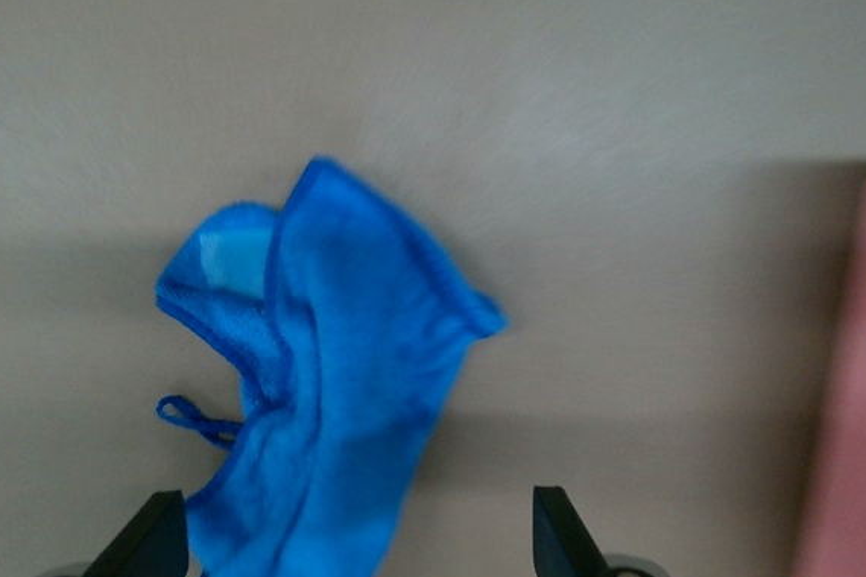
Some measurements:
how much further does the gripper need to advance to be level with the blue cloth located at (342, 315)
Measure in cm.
Around 5.1cm to go.

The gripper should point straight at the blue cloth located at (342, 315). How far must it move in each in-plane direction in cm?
Shift it 0.9cm to the left and 4.4cm up.

